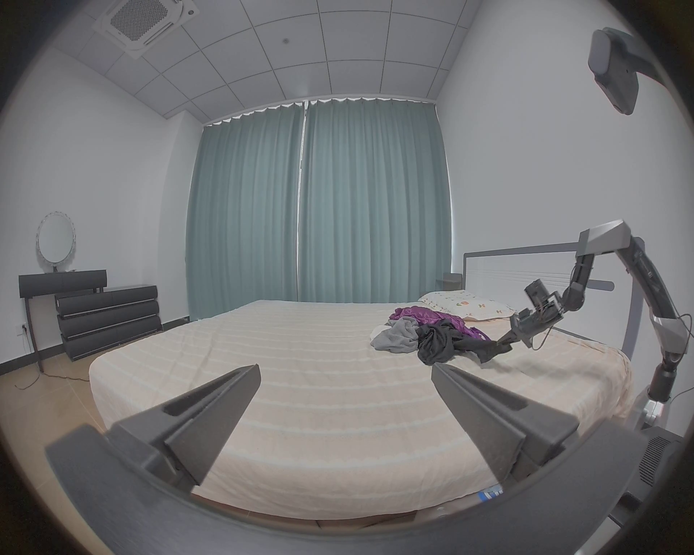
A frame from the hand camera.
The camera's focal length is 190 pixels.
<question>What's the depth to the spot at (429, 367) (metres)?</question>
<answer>0.546 metres</answer>
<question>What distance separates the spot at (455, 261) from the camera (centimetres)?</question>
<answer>182.2 centimetres</answer>
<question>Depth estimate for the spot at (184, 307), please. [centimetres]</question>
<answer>203.1 centimetres</answer>
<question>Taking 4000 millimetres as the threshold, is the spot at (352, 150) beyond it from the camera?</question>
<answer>No</answer>
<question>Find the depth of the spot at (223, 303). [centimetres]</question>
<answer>207.3 centimetres</answer>
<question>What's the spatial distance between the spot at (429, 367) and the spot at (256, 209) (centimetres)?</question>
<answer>220.2 centimetres</answer>
